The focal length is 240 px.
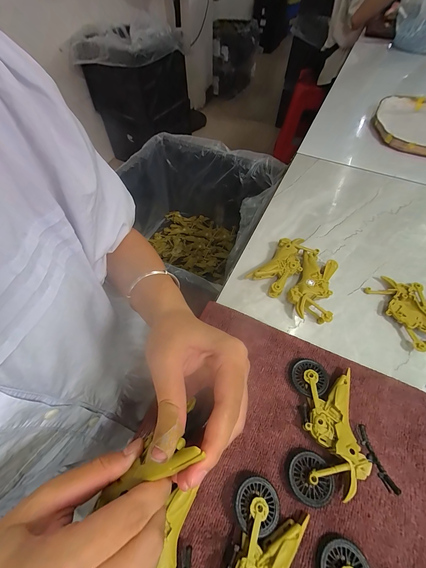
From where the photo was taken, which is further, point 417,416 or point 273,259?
point 273,259

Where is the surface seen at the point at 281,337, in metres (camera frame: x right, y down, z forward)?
(0.080, 0.062, 0.278)

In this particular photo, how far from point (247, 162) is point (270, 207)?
0.31m

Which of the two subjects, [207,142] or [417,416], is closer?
[417,416]

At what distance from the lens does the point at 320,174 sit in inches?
17.99

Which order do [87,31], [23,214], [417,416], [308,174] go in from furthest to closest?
[87,31], [308,174], [417,416], [23,214]

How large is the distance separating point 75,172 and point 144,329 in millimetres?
295

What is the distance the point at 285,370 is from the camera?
26.0 cm

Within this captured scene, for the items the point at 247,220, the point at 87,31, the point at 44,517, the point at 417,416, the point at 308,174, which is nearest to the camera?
the point at 44,517

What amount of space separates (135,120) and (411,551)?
1850 millimetres

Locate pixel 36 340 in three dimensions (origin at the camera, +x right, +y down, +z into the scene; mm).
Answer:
(-133, 43, 181)

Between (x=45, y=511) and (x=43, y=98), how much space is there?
253 millimetres

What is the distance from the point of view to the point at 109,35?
1.24 metres

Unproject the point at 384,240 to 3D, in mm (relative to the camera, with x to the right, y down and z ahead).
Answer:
(263, -67, 366)

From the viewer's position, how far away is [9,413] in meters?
0.17

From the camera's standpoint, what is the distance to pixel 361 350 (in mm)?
276

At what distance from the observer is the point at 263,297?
31.6 centimetres

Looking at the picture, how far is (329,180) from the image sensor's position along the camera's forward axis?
1.470 feet

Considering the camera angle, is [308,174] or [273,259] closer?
[273,259]

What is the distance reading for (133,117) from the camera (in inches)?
56.54

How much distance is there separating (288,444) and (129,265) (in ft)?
0.80

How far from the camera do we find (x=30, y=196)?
0.543 feet

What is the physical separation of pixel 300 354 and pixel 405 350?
0.12 metres
